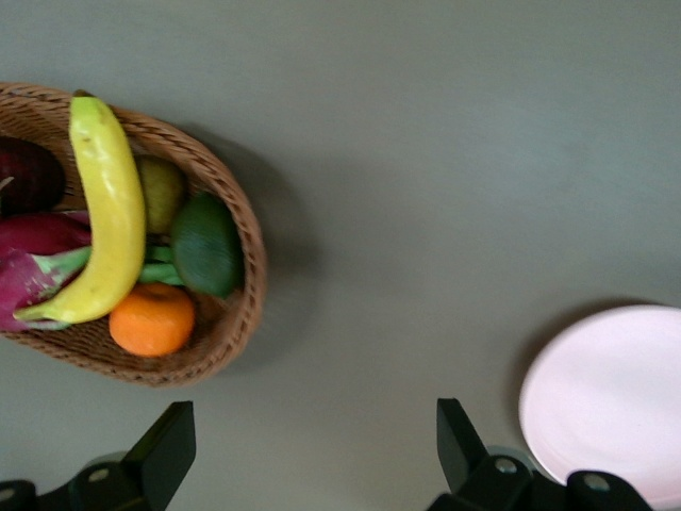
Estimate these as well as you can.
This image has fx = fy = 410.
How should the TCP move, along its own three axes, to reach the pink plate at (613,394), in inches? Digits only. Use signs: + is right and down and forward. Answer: 10.4, 3.6, 8.0
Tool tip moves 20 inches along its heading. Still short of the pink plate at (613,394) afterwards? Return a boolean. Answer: False
